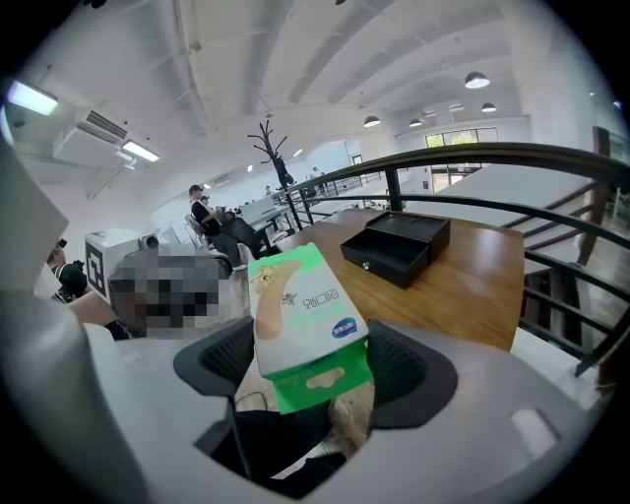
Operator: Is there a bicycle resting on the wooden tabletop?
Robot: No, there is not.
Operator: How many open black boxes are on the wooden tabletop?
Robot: One.
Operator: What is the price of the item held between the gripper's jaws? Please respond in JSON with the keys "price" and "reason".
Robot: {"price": null, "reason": "The price cannot be determined from the photo."}
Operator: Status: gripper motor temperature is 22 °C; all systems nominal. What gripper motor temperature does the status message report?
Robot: 22 °C.
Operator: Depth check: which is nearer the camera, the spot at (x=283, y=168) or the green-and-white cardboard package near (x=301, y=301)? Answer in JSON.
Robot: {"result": "green-and-white cardboard package near (x=301, y=301)"}
